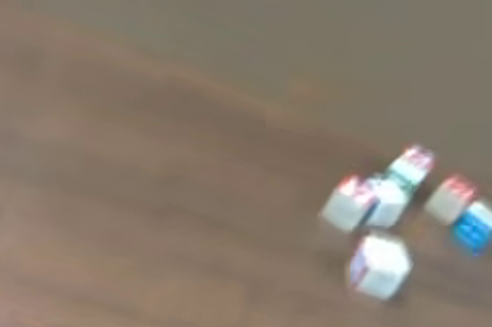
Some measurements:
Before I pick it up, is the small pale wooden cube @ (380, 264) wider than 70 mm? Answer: Nope
